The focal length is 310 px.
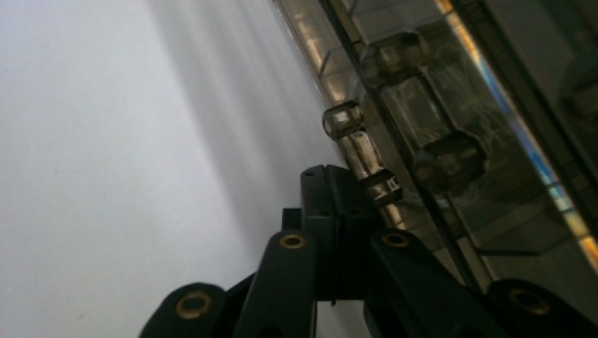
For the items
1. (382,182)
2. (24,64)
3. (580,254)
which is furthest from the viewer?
(24,64)

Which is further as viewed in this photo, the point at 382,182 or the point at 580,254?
the point at 382,182

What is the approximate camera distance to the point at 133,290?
0.321ft

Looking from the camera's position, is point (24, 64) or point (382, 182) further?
point (24, 64)

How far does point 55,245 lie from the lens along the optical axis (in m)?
0.097

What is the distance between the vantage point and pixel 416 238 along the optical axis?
67mm

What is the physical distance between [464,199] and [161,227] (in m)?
0.092

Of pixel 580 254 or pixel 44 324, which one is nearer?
pixel 580 254

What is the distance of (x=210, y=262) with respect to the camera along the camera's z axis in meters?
0.103

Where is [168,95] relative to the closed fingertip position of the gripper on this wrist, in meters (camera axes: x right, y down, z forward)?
(-0.057, -0.036, 0.001)

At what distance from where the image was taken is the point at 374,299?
7.0 cm

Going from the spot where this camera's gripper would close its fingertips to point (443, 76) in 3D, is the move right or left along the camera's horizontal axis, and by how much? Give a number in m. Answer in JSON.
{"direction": "right", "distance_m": 0.021}

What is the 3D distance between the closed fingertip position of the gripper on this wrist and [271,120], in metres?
0.033

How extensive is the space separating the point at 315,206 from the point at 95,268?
0.249 ft

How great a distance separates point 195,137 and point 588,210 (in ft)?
0.348

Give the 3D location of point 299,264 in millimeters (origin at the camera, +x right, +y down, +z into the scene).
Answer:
(0, 18, 59)

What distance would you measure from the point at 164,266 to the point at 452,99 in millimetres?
97

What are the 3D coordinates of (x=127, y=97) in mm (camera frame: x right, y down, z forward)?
(-62, -26, 111)

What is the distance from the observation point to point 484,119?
5.7 cm

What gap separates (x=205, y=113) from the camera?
0.114m

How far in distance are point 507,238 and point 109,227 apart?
0.371 feet

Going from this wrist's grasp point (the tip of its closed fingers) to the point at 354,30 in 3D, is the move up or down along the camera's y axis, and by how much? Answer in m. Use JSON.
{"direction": "up", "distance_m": 0.047}

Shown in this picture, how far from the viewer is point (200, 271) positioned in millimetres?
102

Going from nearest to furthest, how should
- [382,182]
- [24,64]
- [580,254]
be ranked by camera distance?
[580,254] → [382,182] → [24,64]

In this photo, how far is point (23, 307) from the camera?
0.304 ft

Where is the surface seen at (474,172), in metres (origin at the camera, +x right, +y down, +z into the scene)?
(0.036, 0.001, 0.062)
